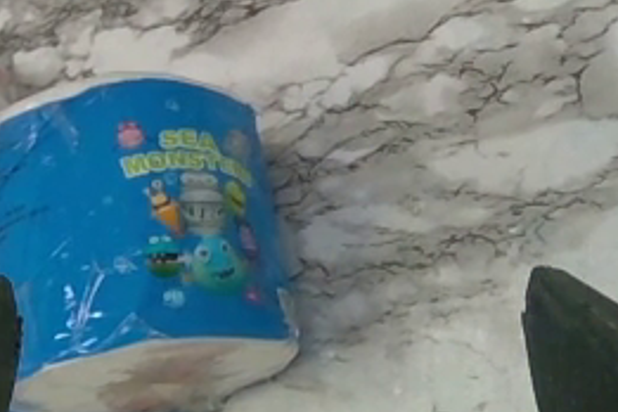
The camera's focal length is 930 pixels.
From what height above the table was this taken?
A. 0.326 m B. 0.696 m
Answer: A.
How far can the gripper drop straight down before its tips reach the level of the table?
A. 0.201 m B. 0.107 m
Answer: A.
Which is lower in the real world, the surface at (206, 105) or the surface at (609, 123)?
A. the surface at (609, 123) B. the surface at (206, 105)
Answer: A.
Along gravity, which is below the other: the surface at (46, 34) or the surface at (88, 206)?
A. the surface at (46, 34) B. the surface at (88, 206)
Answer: A.
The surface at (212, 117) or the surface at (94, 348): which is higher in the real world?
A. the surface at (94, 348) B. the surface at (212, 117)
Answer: A.
